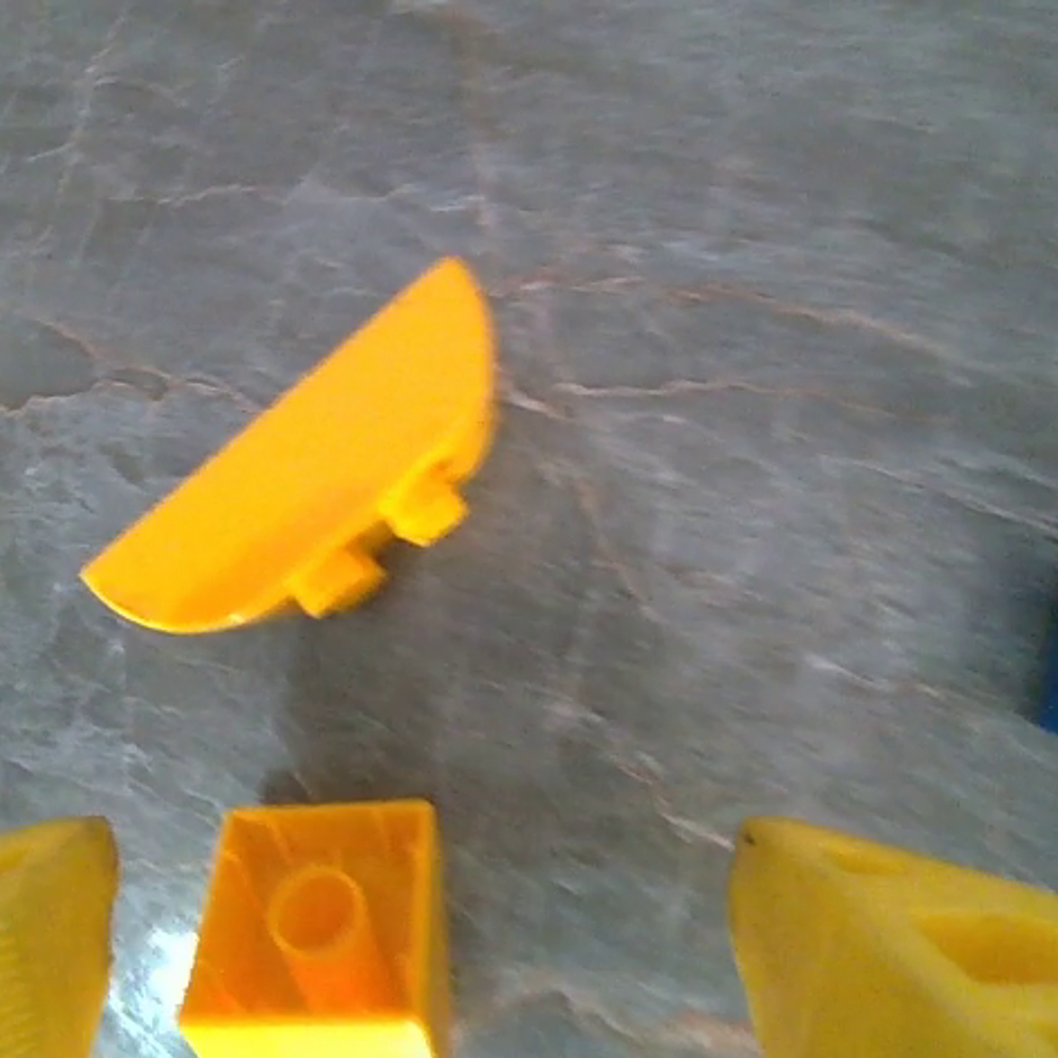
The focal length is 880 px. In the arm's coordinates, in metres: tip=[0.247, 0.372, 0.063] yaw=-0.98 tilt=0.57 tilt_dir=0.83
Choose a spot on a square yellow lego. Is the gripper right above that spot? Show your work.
Square yellow lego: at (312, 931)
Where the gripper would land: (467, 783)
Error right in the image ≈ -0.019 m
Error up in the image ≈ -0.018 m
Image right, in the arm's axes = (cos(yaw), sin(yaw)) = (cos(-0.98), sin(-0.98)) = (0.557, -0.830)
Image up, in the arm's axes = (-sin(yaw), cos(yaw)) = (0.830, 0.557)
Move = error right * image right + error up * image up = -0.019 * (0.557, -0.830) + (-0.018) * (0.830, 0.557) = (-0.026, 0.006) m
Goal = tip + move = (0.247, 0.372) + (-0.026, 0.006) = (0.221, 0.378) m
Distance to move = sqrt((-0.026)^2 + 0.006^2) = 0.027 m
Lined up (within 0.02 m)? 0.027 >= 0.02, so no
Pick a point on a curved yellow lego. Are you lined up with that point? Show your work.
Curved yellow lego: at (301, 483)
Where the gripper would land: (467, 783)
Error right in the image ≈ -0.018 m
Error up in the image ≈ 0.042 m
Image right, in the arm's axes = (cos(yaw), sin(yaw)) = (cos(-0.98), sin(-0.98)) = (0.557, -0.830)
Image up, in the arm's axes = (-sin(yaw), cos(yaw)) = (0.830, 0.557)
Move = error right * image right + error up * image up = -0.018 * (0.557, -0.830) + 0.042 * (0.830, 0.557) = (0.025, 0.038) m
Goal = tip + move = (0.247, 0.372) + (0.025, 0.038) = (0.272, 0.410) m
Distance to move = sqrt(0.025^2 + 0.038^2) = 0.045 m
Lined up (within 0.02 m)? 0.045 >= 0.02, so no
